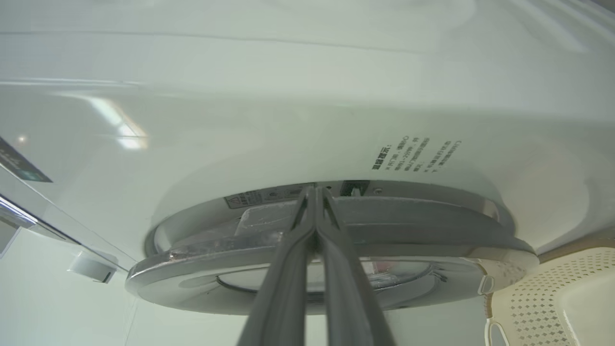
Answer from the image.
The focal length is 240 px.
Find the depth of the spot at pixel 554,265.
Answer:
The camera is separated from the spot at pixel 554,265 by 0.29 m.
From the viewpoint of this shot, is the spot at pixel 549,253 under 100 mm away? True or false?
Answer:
False
